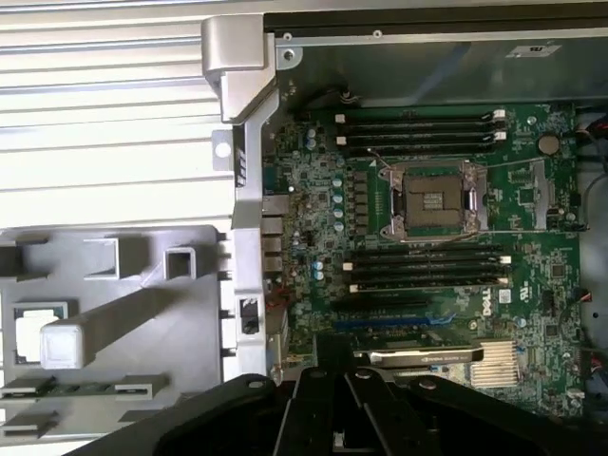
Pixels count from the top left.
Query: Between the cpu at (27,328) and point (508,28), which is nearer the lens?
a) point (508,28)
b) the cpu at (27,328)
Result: a)
